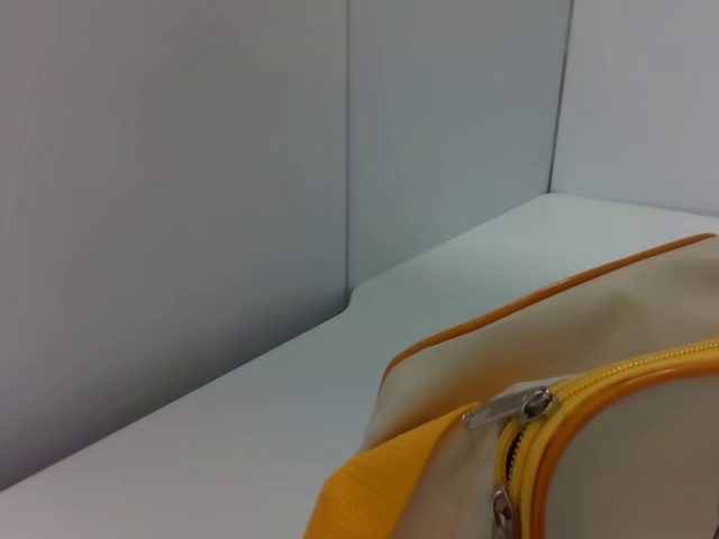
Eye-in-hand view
Compute the depth of pixel (237, 331) in camera coordinates. Give it in centimeters. approximately 45.6 cm
Estimate the distance between the camera and pixel (578, 268). Give it in centimeters. approximately 61.1 cm
Tell me how far it is between pixel (237, 331) and pixel (584, 53). Give it in centimeters. approximately 56.6 cm
How far off is pixel (584, 53) from whoever took this picture? Give it in centimeters. approximately 79.7 cm
what depth is pixel (121, 188) at
Give it in centimeters. approximately 36.2 cm
